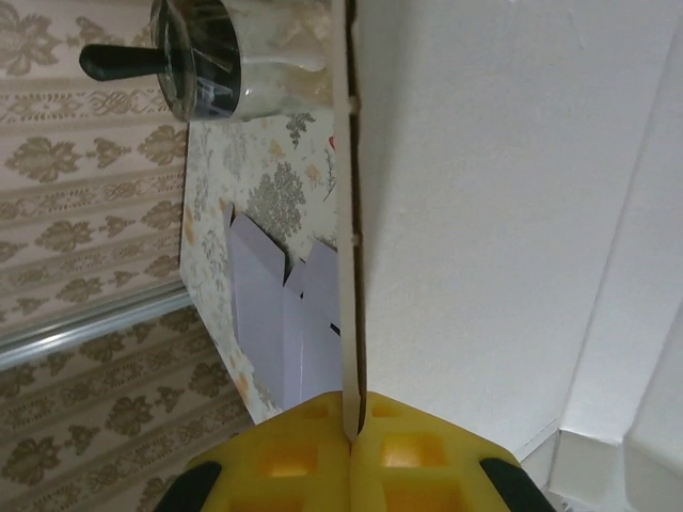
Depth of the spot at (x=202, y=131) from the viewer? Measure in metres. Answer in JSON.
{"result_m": 0.491}
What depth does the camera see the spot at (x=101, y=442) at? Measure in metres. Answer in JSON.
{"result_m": 0.648}
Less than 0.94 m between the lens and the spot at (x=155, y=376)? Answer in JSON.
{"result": true}
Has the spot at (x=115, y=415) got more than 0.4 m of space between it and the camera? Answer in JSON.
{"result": true}
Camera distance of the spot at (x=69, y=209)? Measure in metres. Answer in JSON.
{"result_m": 0.542}
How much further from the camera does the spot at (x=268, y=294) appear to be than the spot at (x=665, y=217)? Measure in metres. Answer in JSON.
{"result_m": 0.288}
